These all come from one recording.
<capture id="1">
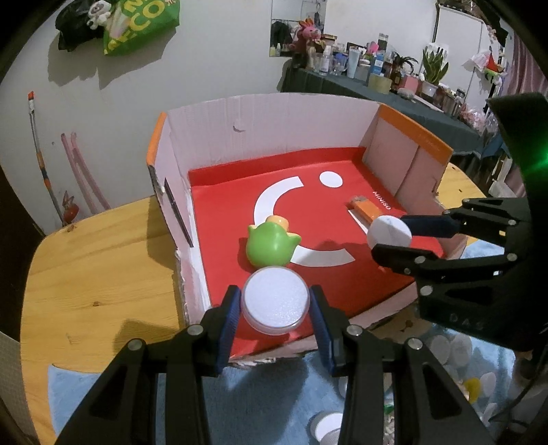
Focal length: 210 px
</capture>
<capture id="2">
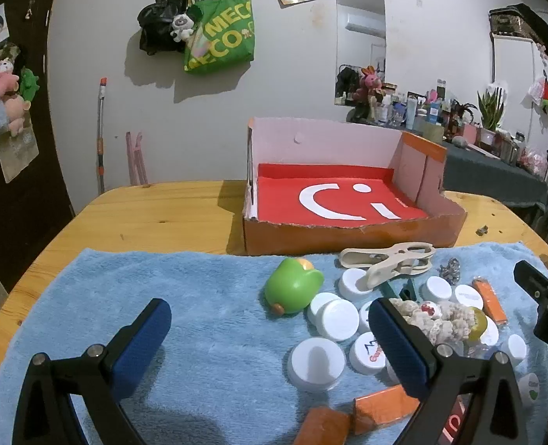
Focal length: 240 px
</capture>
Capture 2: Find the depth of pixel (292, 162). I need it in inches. About 16.0 inches.
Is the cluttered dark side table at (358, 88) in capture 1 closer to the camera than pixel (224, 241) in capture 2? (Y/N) N.
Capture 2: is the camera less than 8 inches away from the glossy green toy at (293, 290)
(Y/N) Y.
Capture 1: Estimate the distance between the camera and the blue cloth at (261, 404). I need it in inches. About 4.6 inches.
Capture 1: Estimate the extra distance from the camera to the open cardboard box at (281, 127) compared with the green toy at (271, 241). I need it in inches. About 2.2 inches.
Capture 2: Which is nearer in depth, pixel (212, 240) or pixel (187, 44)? Pixel (212, 240).
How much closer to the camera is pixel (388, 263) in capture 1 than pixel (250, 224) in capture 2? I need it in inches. 3.8 inches.
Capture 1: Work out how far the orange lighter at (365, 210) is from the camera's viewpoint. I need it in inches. About 8.7 inches.
